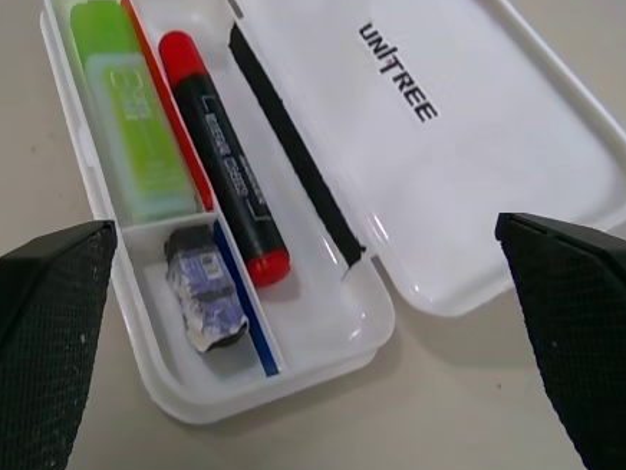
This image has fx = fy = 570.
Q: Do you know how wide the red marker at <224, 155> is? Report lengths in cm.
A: 1.7 centimetres
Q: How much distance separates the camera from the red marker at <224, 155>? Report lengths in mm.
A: 225 millimetres
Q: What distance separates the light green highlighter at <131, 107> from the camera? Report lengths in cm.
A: 22.7 centimetres
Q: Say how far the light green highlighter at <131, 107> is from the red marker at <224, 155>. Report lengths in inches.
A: 1.7 inches
